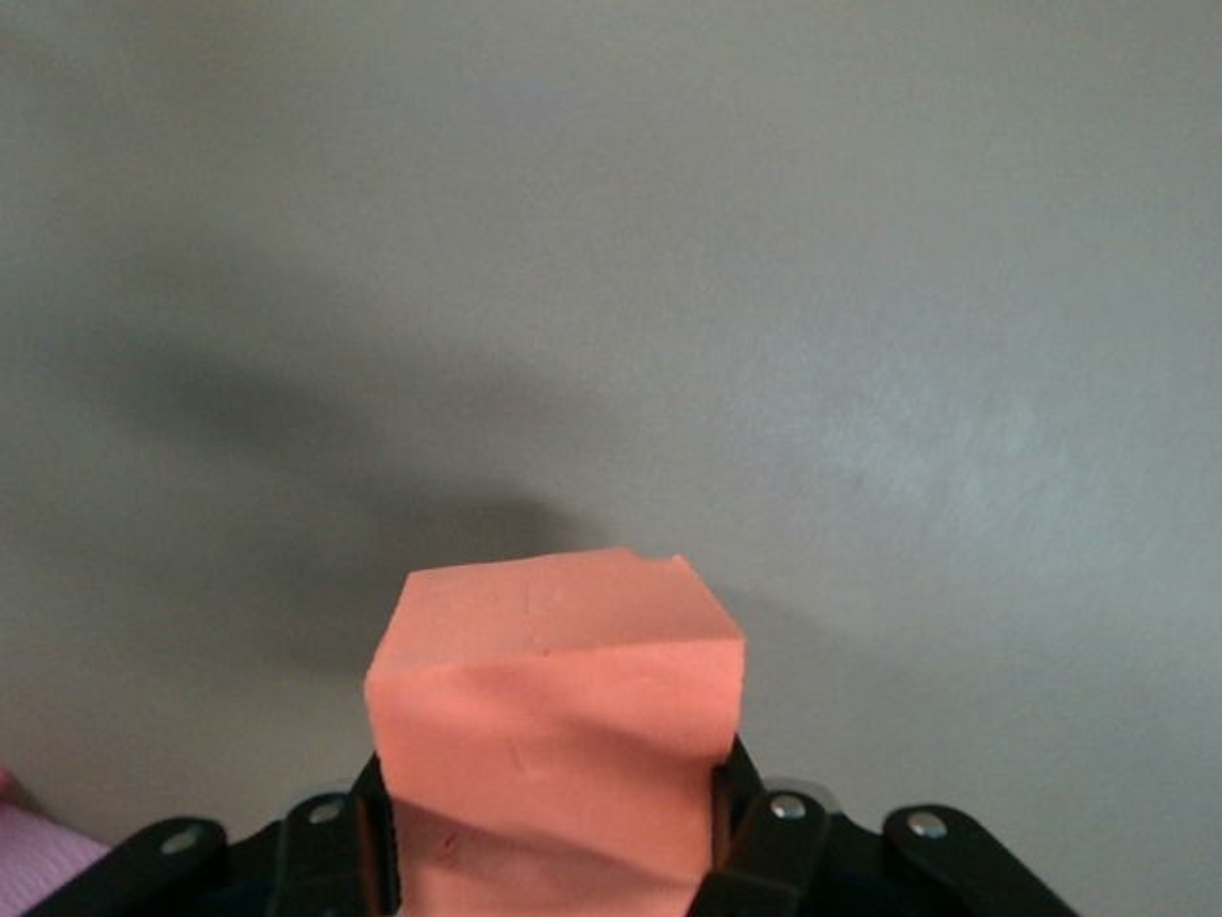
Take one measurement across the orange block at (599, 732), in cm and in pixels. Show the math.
True size ≈ 5.8 cm
Edges: (375, 732), (734, 732)
Size in pixels = 734 - 375 = 359 px
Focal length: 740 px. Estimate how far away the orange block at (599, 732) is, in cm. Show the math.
Distance from the camera = focal length · true size / size in pixels = 740 · 5.8 / 359 = 12.0 cm
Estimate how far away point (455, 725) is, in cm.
11.5
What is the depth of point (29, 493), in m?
0.231
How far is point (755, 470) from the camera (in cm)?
23.6
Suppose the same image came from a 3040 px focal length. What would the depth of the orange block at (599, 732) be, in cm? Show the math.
Distance from the camera = focal length · true size / size in pixels = 3040 · 5.8 / 359 = 49.1 cm
